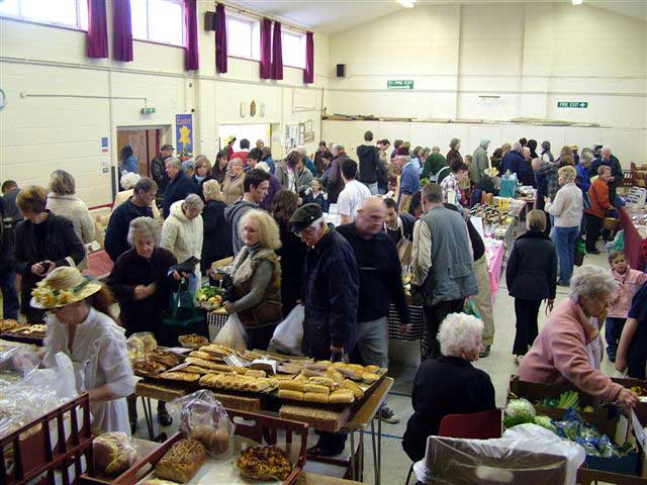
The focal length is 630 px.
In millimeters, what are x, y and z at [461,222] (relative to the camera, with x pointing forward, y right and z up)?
(4801, 1044, 149)

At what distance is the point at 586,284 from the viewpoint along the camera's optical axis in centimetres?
319

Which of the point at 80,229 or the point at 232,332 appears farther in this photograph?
the point at 80,229

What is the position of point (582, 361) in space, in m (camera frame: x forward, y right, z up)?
(3.16, 1.29, -0.59)

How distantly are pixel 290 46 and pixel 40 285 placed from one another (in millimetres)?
14628

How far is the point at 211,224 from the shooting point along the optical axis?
6090 millimetres

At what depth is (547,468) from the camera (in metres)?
2.35

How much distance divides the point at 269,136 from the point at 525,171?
659 centimetres

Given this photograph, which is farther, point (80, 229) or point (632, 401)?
point (80, 229)

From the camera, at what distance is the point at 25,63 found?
7680 millimetres

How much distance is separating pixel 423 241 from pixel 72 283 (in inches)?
108

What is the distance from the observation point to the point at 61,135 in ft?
27.4

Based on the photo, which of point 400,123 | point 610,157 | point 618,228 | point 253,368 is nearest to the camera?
point 253,368

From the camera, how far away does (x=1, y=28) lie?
7266 millimetres

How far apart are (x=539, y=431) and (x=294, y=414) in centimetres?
106

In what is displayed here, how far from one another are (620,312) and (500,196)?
16.8 ft

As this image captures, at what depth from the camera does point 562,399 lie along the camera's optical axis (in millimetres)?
3273

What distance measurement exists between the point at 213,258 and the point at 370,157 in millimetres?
4853

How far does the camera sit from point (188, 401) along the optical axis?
2615mm

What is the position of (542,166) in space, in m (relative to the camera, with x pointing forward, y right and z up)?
(10.11, 3.49, 1.22)

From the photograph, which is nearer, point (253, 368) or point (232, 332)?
point (253, 368)

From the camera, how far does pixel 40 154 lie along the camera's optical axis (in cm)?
805

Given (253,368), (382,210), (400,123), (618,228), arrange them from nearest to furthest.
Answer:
1. (253,368)
2. (382,210)
3. (618,228)
4. (400,123)
